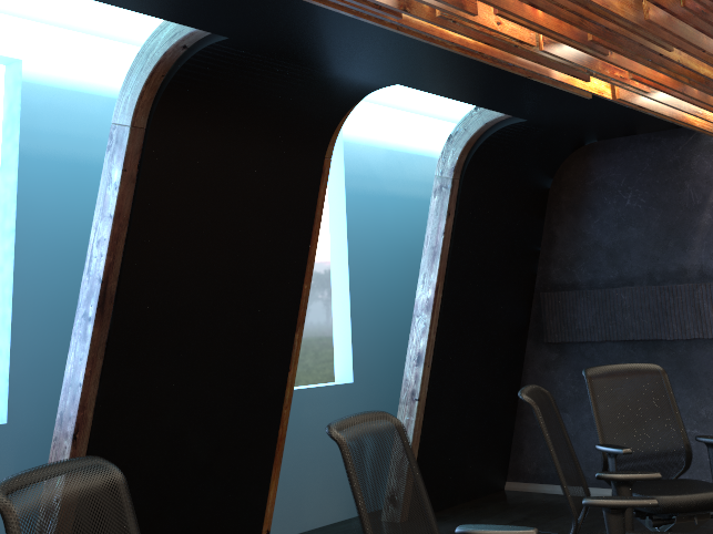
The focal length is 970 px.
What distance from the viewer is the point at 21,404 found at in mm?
6103

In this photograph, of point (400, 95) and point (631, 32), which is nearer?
point (631, 32)

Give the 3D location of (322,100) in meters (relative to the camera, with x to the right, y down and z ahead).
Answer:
(-0.22, -1.07, 6.22)

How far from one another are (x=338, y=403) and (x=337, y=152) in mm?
2158

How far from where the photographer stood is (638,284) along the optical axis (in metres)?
8.71

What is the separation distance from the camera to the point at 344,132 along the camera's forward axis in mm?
8775

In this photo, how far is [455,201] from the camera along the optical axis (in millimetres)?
8019

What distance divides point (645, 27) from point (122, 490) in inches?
134

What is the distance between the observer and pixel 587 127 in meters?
8.15

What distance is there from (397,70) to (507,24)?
1.18 metres

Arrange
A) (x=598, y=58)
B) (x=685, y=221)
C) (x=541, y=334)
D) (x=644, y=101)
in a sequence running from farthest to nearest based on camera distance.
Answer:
(x=541, y=334), (x=685, y=221), (x=644, y=101), (x=598, y=58)

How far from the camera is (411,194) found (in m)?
9.55

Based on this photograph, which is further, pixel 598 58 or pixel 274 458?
pixel 274 458

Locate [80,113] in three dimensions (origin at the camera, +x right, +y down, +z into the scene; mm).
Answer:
(-1870, -1026, 6495)

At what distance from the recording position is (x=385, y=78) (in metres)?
6.05

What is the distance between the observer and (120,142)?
5373 mm

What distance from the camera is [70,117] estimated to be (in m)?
6.43

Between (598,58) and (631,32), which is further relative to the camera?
(598,58)

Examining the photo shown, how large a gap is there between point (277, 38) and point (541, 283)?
16.1ft

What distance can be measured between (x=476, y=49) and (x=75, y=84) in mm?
2899

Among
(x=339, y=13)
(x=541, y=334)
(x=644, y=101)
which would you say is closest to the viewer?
(x=339, y=13)

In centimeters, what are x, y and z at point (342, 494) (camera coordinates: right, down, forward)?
(-12, 180, 843)

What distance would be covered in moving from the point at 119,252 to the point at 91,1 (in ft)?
5.38
